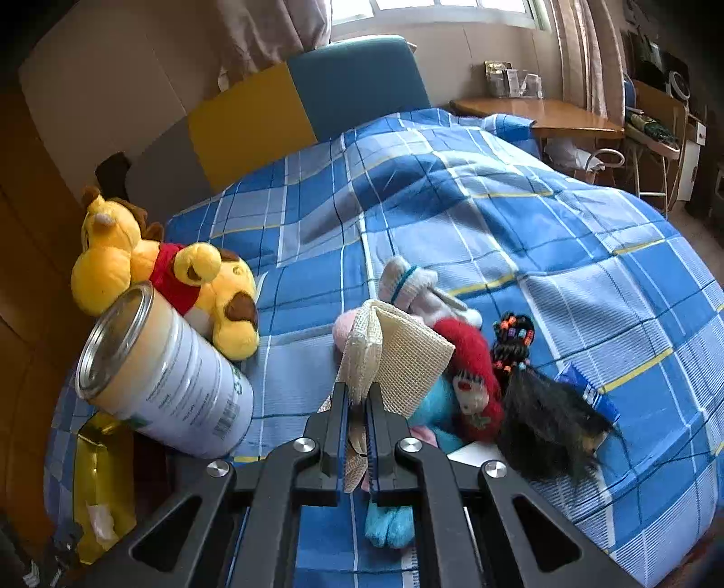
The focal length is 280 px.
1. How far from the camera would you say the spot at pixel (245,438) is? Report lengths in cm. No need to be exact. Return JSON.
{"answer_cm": 26}
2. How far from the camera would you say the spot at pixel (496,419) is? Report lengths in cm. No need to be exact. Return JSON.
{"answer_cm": 17}
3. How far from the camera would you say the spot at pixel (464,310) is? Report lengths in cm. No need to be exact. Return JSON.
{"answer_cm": 26}
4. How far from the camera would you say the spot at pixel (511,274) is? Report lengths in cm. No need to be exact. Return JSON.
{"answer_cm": 28}
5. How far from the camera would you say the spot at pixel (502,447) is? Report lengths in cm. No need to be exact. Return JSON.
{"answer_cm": 16}
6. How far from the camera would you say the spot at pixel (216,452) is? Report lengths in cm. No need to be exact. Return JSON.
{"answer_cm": 24}
